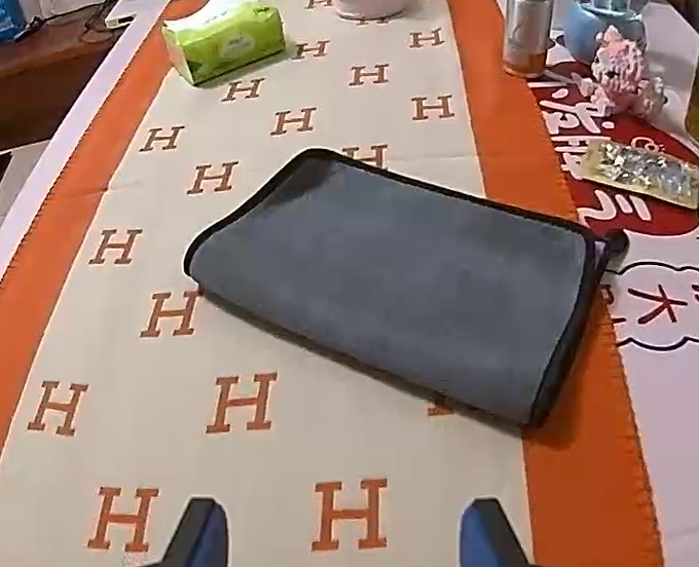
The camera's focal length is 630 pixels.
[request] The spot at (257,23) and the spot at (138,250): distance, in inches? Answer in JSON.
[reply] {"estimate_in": 14.2}
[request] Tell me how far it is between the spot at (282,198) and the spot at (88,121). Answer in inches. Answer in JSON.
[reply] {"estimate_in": 14.0}
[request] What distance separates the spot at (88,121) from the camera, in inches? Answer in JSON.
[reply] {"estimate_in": 28.8}
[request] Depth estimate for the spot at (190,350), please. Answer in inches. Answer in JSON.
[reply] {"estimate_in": 18.1}
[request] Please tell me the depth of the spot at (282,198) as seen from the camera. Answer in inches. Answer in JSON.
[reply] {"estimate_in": 21.3}
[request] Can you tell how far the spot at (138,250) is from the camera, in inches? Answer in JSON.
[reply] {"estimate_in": 21.5}
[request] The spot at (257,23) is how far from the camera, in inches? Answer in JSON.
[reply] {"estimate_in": 29.0}
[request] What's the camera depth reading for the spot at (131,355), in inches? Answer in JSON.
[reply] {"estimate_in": 18.2}
